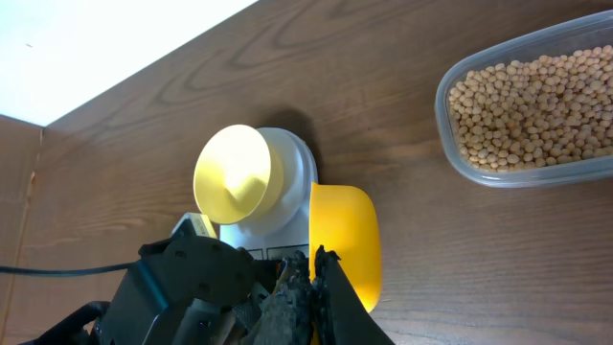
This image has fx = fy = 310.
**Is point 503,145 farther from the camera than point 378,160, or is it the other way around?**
Point 378,160

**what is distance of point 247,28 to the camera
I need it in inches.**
About 21.0 inches

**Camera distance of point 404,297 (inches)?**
About 12.5 inches

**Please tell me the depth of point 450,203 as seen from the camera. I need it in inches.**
About 12.4 inches

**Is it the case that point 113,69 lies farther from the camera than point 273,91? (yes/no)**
Yes

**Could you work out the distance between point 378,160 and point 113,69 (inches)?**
About 24.8 inches

